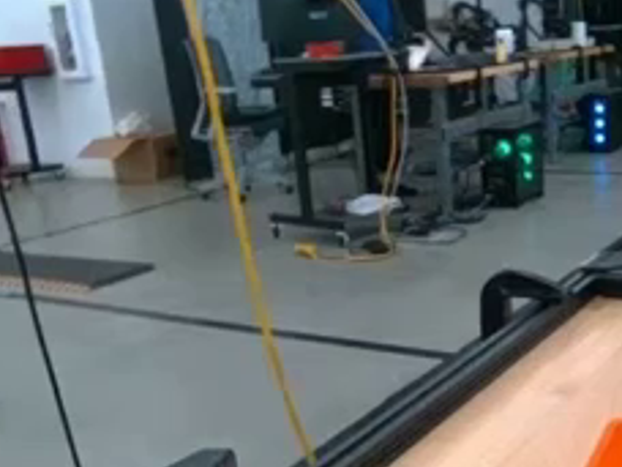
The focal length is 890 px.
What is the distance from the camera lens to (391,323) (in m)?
2.68

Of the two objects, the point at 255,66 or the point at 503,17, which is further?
the point at 503,17

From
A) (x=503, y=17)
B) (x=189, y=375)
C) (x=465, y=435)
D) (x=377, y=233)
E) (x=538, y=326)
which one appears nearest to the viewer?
(x=465, y=435)

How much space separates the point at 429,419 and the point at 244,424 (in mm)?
1645

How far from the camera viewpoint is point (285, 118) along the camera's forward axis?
410.7cm

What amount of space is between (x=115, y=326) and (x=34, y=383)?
43.7 centimetres

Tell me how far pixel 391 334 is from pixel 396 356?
15.7 centimetres

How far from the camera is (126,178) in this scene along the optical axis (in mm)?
5426

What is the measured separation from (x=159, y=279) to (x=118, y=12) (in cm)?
244.5

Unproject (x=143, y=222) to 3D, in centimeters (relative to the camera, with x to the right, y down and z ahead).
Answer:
(-77.3, -3.9, 442.3)

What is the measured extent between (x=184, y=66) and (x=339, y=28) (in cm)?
144.4

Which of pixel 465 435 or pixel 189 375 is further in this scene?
pixel 189 375

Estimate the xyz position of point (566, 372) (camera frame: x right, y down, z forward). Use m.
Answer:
(0.181, 0.098, 0.603)

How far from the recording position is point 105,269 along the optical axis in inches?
145.20

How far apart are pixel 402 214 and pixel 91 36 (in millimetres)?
2326

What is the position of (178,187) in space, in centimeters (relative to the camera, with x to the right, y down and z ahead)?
(-70.3, -24.2, 512.7)

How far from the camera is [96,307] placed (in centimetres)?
328.3

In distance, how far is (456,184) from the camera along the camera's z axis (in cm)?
400.8

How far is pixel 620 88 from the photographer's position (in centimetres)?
463.9

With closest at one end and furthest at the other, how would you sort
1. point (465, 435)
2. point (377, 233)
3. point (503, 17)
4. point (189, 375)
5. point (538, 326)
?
point (465, 435)
point (538, 326)
point (189, 375)
point (377, 233)
point (503, 17)

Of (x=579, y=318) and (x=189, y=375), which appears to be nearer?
(x=579, y=318)

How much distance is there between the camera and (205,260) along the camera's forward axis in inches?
143.19

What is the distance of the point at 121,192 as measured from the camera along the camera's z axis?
5.08 m
